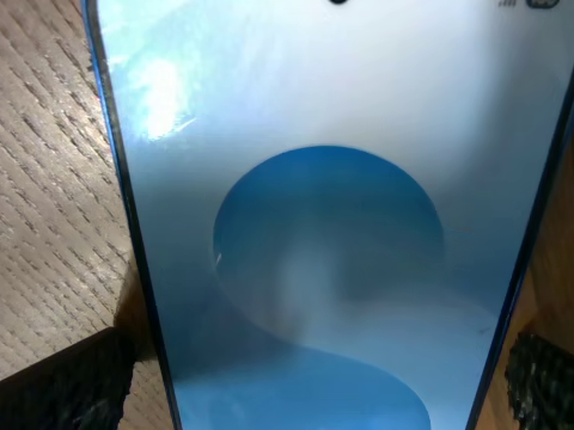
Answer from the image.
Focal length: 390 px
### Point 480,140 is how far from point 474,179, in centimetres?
About 0.7 cm.

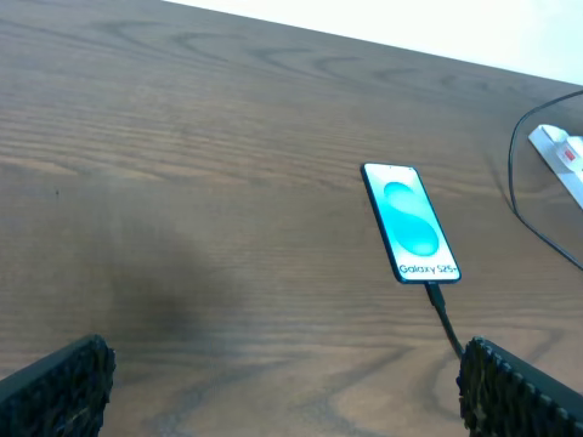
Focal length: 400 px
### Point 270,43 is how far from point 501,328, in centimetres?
About 47.9 cm.

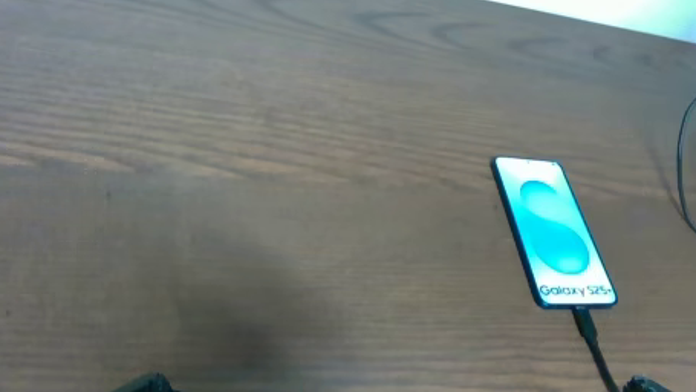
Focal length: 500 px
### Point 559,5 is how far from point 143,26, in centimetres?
About 55.2 cm.

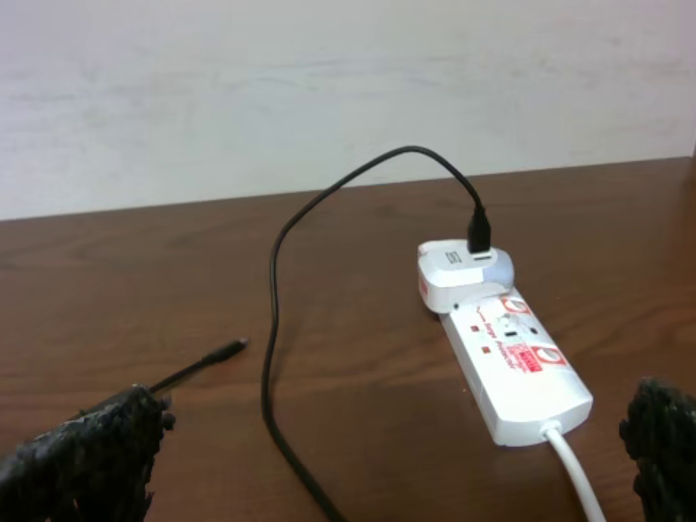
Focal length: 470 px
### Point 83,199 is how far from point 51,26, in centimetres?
About 19.1 cm.

